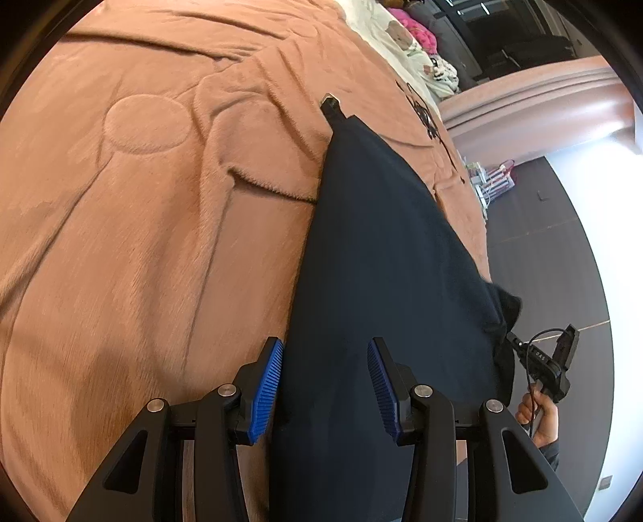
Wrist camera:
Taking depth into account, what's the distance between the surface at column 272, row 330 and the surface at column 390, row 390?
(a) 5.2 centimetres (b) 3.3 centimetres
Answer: a
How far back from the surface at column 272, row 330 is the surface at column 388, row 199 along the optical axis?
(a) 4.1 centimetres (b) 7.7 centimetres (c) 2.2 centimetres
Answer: b
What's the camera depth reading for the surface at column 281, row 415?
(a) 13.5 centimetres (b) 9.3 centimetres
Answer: b
